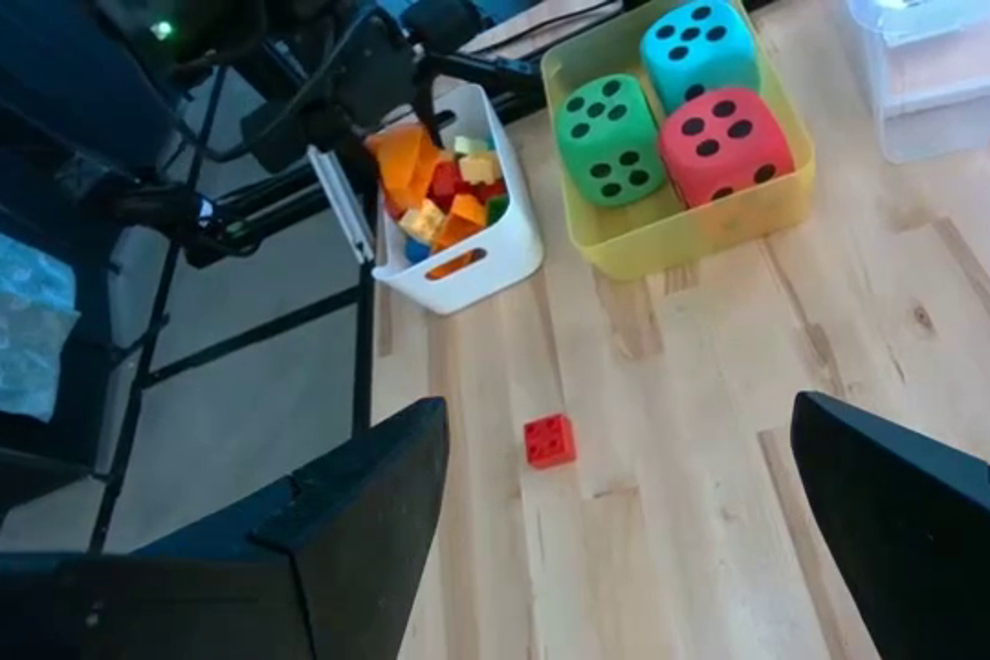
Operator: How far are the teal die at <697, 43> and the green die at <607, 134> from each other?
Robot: I'd say 10.6 centimetres.
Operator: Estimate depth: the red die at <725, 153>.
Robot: Somewhere near 41.8 centimetres.
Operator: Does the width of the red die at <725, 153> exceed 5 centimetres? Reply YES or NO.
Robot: YES
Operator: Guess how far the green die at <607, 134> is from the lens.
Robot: Roughly 47.6 centimetres from the viewpoint.
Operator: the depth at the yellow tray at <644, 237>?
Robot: Approximately 45.6 centimetres.
